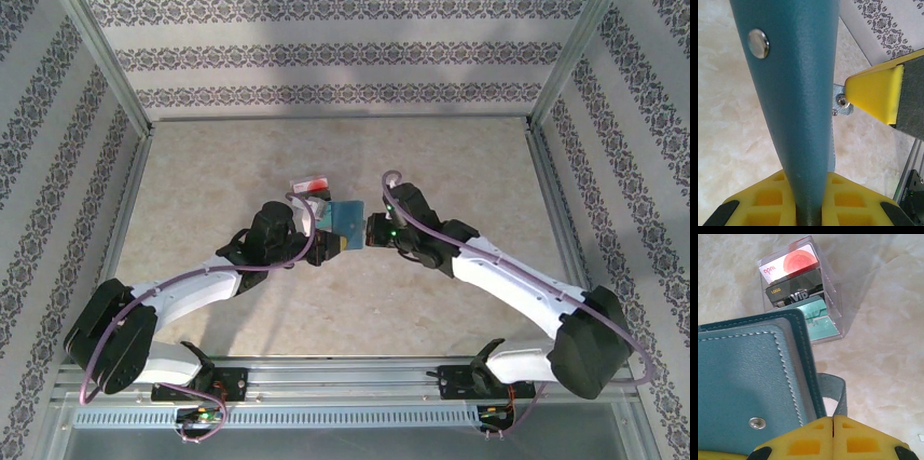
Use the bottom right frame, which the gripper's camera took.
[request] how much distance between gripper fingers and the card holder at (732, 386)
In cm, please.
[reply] 5 cm.
